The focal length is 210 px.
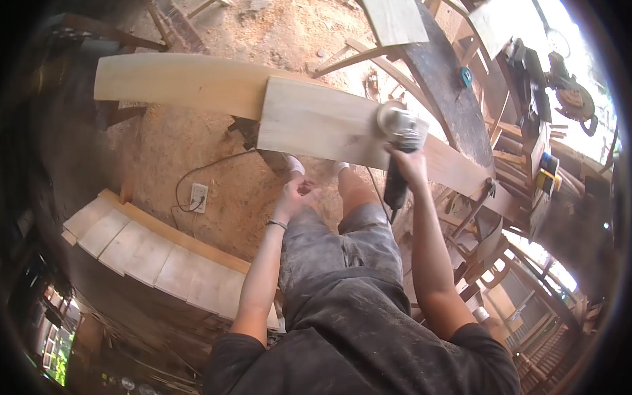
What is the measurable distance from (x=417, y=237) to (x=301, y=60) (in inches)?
41.14

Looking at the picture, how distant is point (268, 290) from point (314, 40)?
1.192 metres

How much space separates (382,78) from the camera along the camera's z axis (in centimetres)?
107.5

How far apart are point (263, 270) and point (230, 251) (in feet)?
3.711

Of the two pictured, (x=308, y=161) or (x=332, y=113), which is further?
(x=308, y=161)

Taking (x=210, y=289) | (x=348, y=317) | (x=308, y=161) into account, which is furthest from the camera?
(x=308, y=161)

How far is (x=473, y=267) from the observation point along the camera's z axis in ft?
4.798

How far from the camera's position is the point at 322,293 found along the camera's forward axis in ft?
1.313

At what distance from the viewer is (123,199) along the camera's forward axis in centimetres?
91.7

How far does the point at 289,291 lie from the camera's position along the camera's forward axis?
466mm

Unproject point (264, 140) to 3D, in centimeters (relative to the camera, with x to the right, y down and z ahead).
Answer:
(-12.0, -13.3, 46.6)

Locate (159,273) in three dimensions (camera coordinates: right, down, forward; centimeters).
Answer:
(-78.5, 37.9, 78.5)

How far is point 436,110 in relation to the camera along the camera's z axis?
22.85 inches

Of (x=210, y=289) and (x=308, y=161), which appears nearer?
(x=210, y=289)

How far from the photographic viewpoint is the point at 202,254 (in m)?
1.167

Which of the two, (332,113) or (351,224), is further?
(351,224)

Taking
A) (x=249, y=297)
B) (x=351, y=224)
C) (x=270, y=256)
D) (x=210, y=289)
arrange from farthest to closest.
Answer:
(x=210, y=289)
(x=351, y=224)
(x=270, y=256)
(x=249, y=297)

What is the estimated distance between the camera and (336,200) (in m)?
1.426

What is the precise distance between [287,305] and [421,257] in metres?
0.325

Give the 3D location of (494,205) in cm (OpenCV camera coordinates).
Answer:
(92.1, 3.3, 77.9)

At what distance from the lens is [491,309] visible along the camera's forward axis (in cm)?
253.9

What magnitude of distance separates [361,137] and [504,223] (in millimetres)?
2434

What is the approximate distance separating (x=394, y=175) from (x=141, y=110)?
4.345 feet
